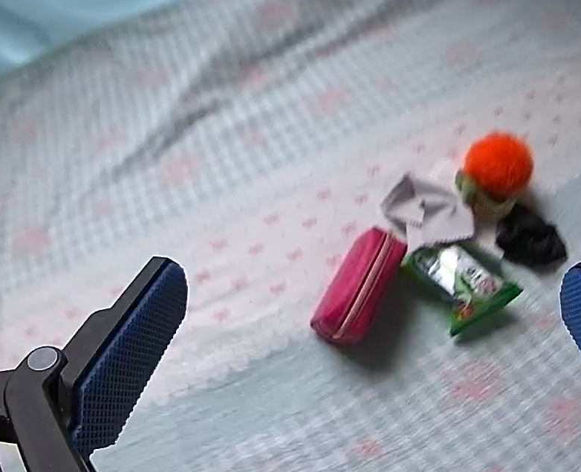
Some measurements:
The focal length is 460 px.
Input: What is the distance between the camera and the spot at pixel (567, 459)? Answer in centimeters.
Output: Roughly 32.1 cm from the viewpoint.
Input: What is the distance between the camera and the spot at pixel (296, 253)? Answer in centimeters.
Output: Roughly 45.0 cm from the viewpoint.
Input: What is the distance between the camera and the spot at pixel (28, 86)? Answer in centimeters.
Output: Roughly 58.8 cm from the viewpoint.
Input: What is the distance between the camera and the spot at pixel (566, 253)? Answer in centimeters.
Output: Roughly 41.0 cm from the viewpoint.
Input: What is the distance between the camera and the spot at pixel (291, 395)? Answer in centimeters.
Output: Roughly 38.9 cm from the viewpoint.
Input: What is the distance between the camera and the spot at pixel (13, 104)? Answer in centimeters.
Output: Roughly 57.4 cm from the viewpoint.
